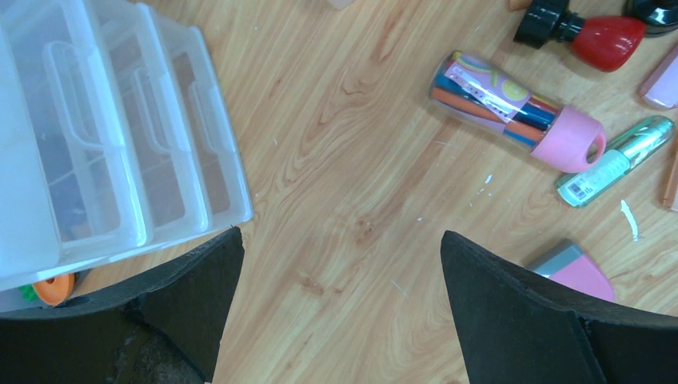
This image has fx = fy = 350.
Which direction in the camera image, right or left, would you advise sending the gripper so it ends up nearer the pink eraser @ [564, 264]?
right
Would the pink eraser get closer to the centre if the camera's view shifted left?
no
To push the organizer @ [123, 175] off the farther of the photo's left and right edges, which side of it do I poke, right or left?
left
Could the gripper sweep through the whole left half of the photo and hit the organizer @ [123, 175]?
yes
